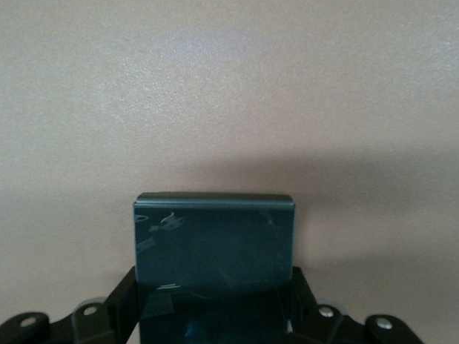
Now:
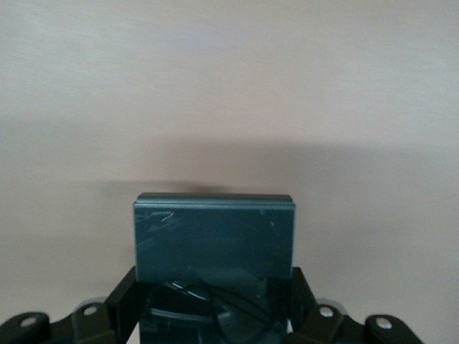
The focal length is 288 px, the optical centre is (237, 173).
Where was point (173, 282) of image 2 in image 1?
moved
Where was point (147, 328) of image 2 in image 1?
moved
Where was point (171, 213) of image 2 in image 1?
moved
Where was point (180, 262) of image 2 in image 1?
moved
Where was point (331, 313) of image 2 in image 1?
on the gripper
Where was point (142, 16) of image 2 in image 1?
out of view
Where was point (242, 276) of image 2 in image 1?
moved
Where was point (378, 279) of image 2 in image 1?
out of view
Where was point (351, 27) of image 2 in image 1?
out of view
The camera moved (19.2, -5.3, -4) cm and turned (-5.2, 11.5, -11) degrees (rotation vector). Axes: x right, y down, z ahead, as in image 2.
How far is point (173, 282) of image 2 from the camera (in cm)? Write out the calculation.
Match in image 1: it moved, so can't triangulate
Depth by eye ≈ 13.4 cm
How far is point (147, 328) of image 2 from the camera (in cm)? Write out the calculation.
Match in image 1: it moved, so can't triangulate
Depth by eye ≈ 13.7 cm
